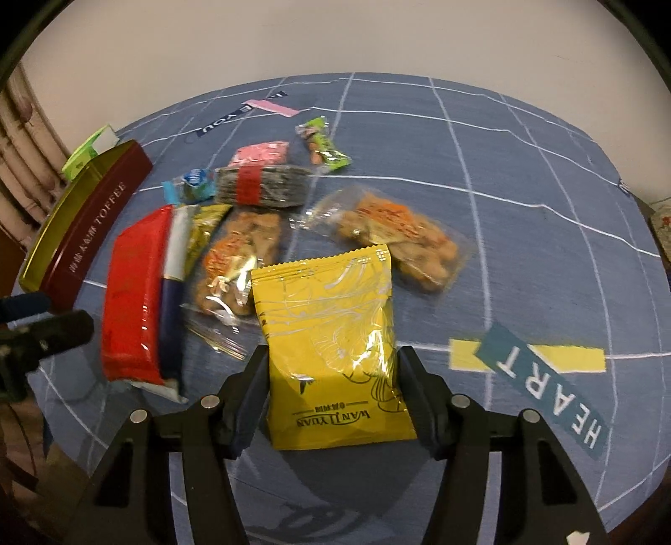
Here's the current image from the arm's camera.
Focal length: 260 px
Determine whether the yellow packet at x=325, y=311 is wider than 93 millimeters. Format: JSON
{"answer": false}
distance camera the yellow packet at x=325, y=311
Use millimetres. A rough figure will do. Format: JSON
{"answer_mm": 117}
